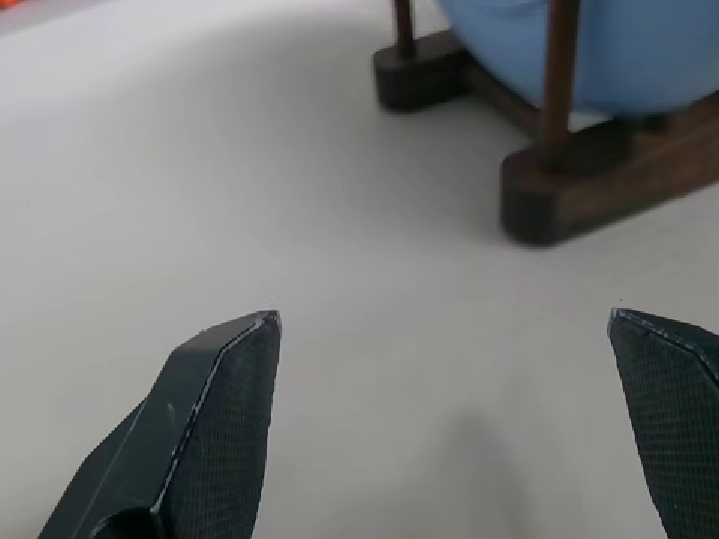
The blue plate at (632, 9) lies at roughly 0.122 m from the camera.
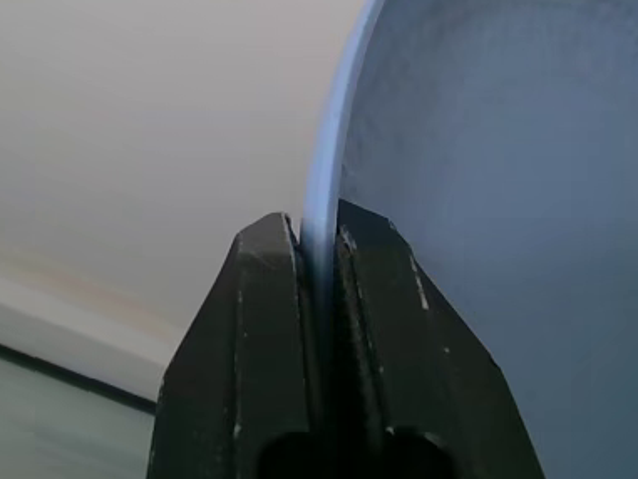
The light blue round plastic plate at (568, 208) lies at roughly 0.154 m from the camera.
